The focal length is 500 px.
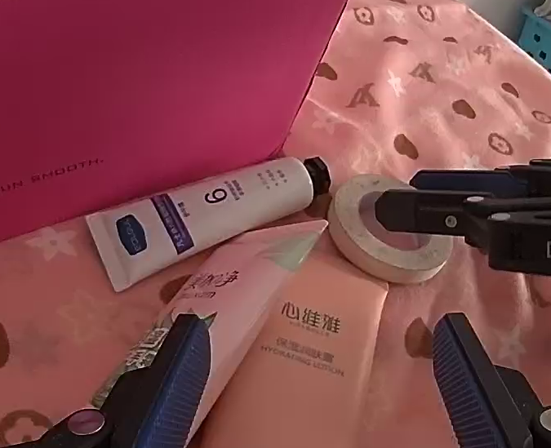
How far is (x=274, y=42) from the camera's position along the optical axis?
0.179 metres

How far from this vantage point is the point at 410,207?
211 mm

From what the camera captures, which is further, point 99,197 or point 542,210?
point 99,197

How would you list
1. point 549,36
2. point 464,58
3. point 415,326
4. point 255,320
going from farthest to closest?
point 549,36 → point 464,58 → point 415,326 → point 255,320

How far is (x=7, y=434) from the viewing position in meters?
0.139

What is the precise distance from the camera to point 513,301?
0.731 feet

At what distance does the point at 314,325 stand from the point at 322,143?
113 mm

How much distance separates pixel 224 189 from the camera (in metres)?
0.204

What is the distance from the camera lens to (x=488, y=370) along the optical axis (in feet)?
0.279

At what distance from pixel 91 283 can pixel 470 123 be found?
0.838ft

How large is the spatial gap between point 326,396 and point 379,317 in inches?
2.02

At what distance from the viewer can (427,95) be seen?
1.052 ft

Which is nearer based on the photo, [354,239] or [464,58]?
[354,239]

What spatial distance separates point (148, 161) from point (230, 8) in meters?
0.072

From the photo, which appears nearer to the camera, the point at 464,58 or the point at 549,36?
the point at 464,58

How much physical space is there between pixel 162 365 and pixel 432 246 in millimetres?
159

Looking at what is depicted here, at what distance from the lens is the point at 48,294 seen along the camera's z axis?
17.5cm

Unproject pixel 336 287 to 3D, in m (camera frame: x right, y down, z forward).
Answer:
(0.024, 0.025, 0.197)

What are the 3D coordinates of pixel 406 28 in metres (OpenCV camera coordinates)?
(0.104, -0.158, 0.374)

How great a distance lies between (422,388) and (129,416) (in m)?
0.136

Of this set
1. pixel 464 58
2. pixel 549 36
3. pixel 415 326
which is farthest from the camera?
pixel 549 36

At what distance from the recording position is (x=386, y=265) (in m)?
0.210

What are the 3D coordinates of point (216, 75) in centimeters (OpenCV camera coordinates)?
(-2.2, -5.4, 17.8)
